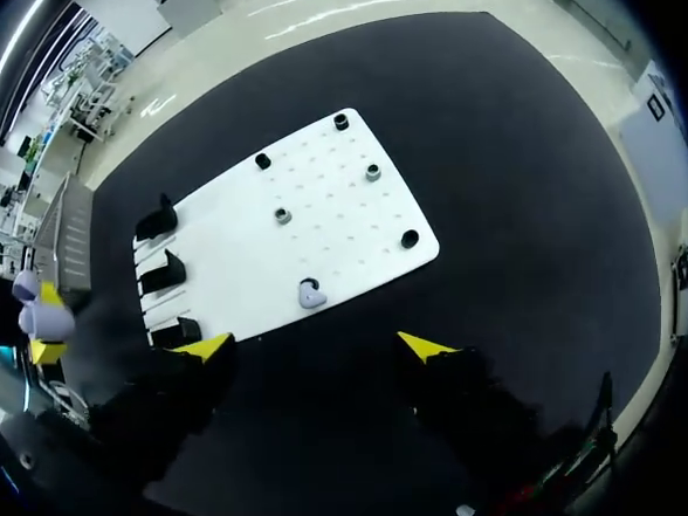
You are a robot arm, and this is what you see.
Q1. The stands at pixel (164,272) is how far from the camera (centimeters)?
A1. 18.7 centimeters

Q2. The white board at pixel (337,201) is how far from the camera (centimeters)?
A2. 19.5 centimeters

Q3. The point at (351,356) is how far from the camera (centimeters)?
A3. 17.7 centimeters

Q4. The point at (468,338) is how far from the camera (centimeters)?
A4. 16.7 centimeters

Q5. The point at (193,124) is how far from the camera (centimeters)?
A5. 25.4 centimeters

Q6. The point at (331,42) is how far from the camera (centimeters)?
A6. 24.6 centimeters

